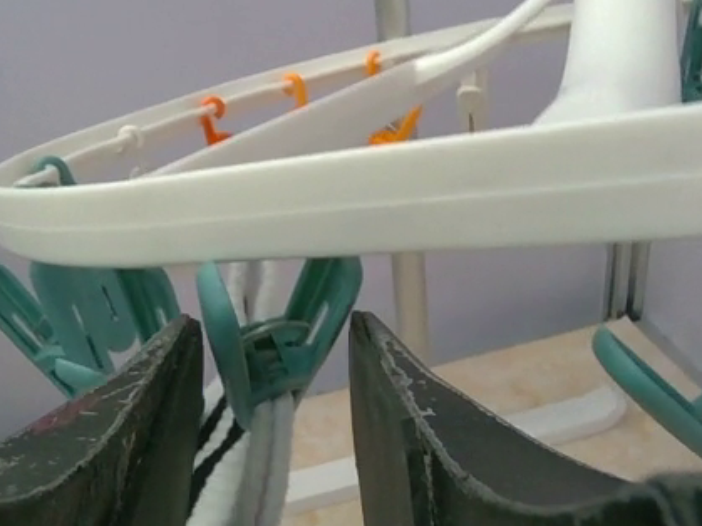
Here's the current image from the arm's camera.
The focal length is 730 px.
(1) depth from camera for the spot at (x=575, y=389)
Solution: 28.0 in
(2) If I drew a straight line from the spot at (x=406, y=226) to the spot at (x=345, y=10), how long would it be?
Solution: 20.6 in
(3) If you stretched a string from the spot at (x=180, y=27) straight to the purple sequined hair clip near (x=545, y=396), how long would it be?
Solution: No purple sequined hair clip in view, so I can't say.
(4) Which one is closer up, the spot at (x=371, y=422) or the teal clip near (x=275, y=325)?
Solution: the spot at (x=371, y=422)
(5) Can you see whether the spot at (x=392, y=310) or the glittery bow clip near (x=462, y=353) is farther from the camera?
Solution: There isn't a glittery bow clip in this view.
